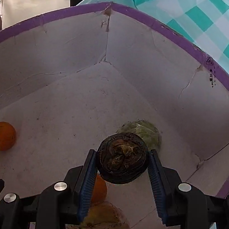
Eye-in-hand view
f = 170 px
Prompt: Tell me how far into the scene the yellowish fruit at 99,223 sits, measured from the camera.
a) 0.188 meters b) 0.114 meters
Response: b

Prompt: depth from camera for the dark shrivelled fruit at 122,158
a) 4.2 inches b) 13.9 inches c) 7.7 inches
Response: a

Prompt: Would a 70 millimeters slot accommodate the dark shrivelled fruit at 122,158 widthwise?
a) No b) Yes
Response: b

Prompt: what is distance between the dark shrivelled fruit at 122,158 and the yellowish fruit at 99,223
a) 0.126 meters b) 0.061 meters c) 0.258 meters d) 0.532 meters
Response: b

